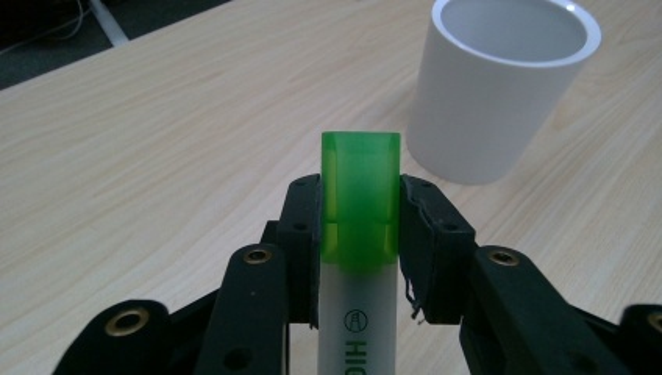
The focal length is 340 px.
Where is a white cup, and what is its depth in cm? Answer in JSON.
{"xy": [509, 47], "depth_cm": 22.9}
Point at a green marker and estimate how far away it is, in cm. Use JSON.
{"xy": [359, 153], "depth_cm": 9.5}
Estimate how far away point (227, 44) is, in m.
0.346
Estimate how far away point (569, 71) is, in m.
0.167
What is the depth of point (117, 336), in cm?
5.4
